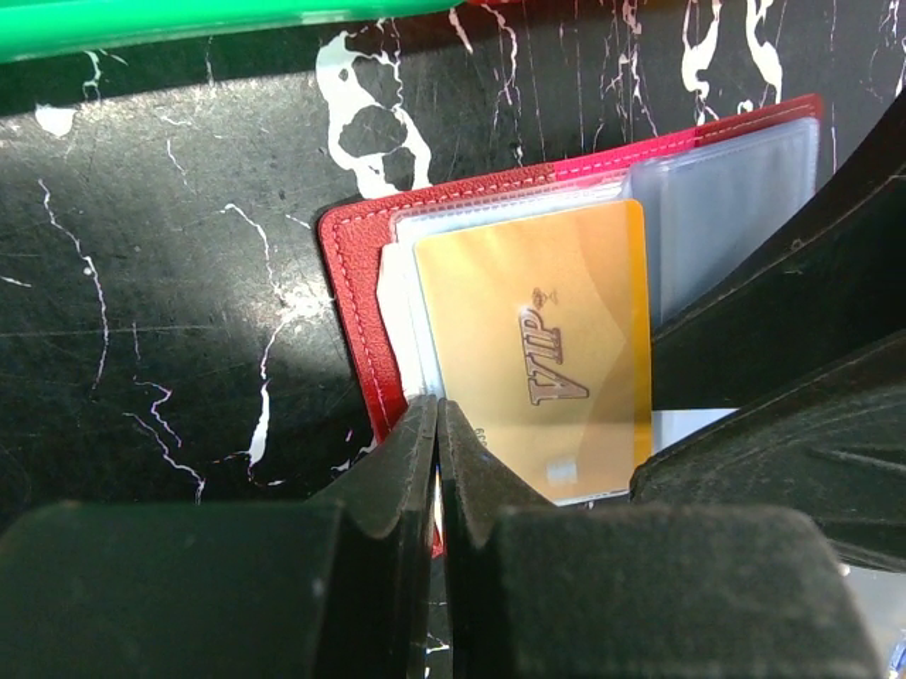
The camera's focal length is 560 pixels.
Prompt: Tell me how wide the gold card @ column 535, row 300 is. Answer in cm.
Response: 5.4

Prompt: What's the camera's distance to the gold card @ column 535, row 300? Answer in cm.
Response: 13.6

